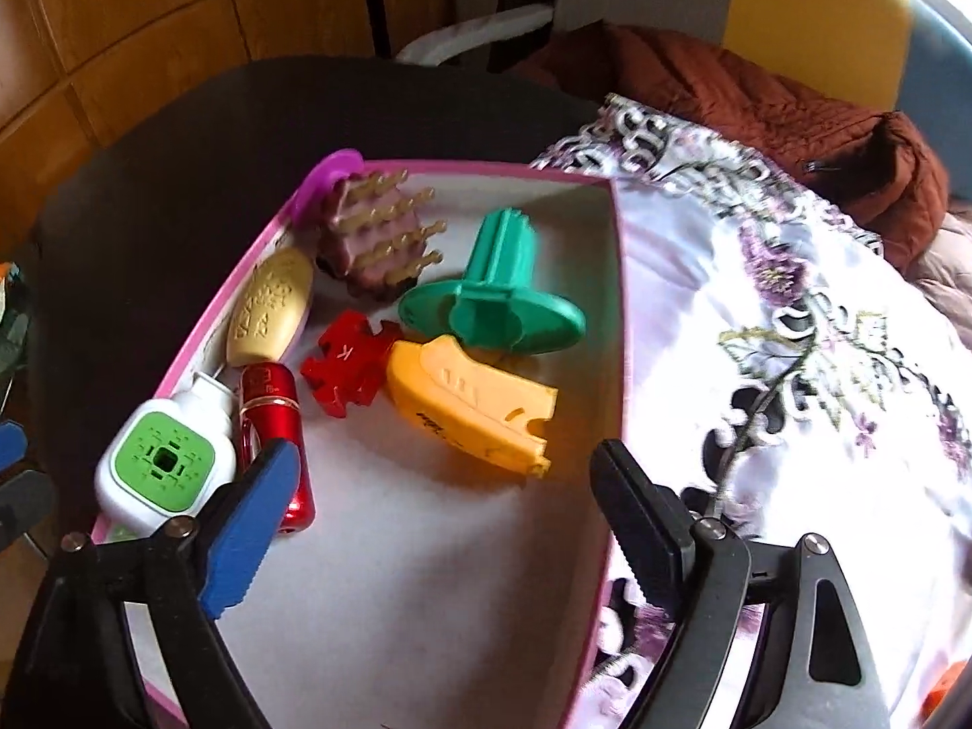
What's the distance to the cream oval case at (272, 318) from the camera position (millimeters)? Somewhere near 177 millimeters.
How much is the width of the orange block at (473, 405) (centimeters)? The orange block at (473, 405): about 3 centimeters.
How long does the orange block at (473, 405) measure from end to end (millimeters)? 65 millimeters end to end.
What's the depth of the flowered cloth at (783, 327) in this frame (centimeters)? It's 18 centimeters away.
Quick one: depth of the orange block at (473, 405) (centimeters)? Approximately 14 centimeters.
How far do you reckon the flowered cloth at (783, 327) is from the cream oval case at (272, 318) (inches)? It comes to 11 inches.
